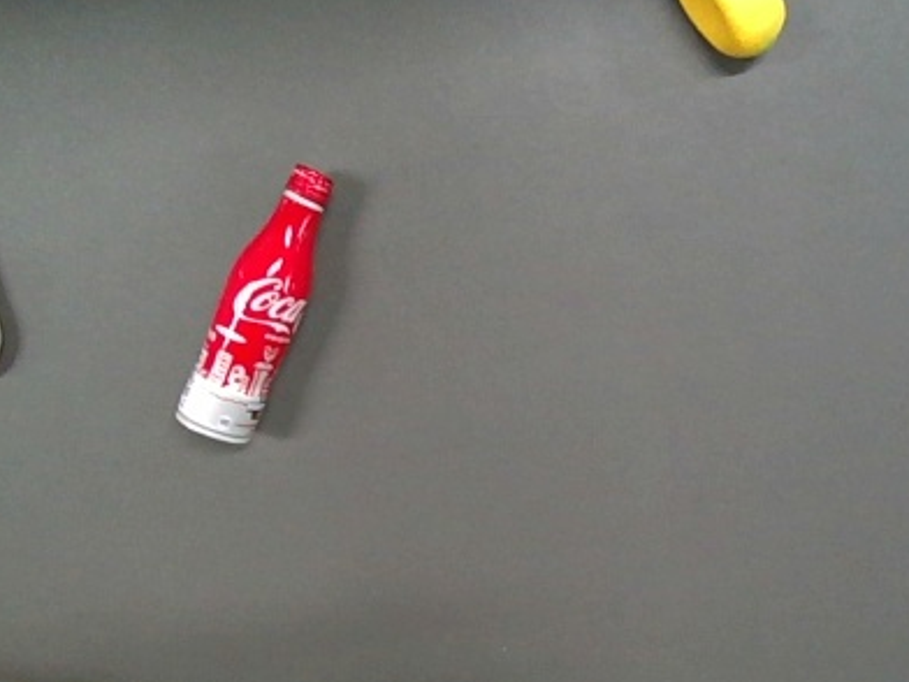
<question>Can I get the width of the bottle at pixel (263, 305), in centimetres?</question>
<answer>~4.9 centimetres</answer>
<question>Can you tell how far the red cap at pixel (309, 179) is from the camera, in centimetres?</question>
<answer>~56.9 centimetres</answer>
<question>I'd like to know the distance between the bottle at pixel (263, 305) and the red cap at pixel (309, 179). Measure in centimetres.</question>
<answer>~8.5 centimetres</answer>
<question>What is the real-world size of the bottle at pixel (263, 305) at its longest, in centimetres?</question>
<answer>~18.8 centimetres</answer>
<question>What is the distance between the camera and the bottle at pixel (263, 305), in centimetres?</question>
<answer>~57.5 centimetres</answer>
